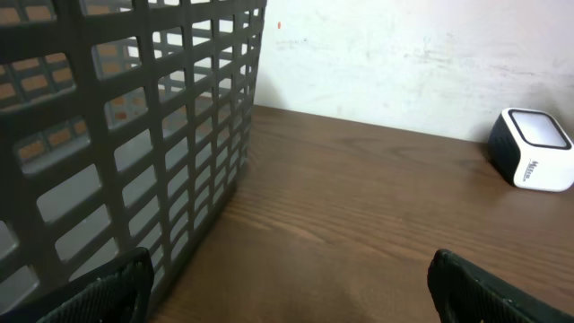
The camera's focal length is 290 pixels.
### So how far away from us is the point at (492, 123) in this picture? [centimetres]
The distance between the camera and the point at (492, 123) comes out to 53.7 cm.

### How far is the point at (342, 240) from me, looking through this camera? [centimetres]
The camera sees the point at (342, 240) at a depth of 32.3 cm.

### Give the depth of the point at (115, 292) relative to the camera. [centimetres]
Along the camera's viewing axis, the point at (115, 292) is 7.8 cm out.

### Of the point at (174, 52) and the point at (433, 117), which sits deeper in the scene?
Of the two, the point at (174, 52) and the point at (433, 117), the farther is the point at (433, 117).

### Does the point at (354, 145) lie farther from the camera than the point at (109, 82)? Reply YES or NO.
YES

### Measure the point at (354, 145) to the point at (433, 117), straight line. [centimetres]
The point at (433, 117) lies at a distance from the point at (354, 145) of about 18.1 cm.

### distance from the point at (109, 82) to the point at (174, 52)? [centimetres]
The estimated distance from the point at (174, 52) to the point at (109, 82) is 4.9 cm.

